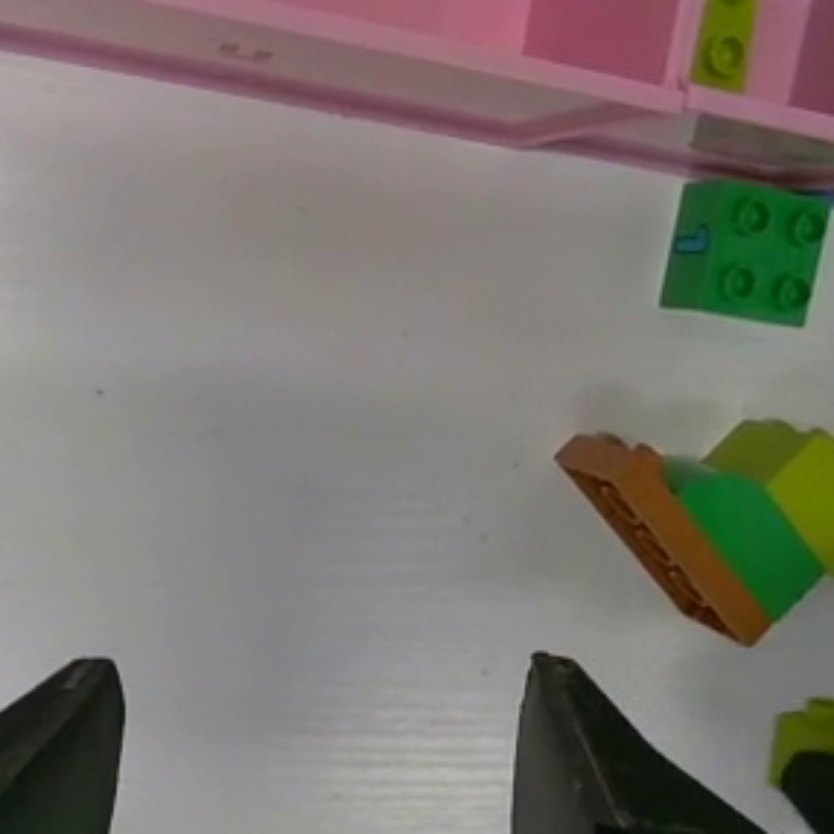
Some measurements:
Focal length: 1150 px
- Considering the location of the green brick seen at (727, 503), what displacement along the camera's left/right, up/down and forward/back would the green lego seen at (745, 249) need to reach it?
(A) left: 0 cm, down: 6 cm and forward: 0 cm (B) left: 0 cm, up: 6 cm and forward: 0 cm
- A
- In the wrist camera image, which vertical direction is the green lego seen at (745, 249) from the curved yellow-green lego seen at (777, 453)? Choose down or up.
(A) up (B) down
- A
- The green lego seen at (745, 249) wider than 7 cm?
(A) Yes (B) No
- B
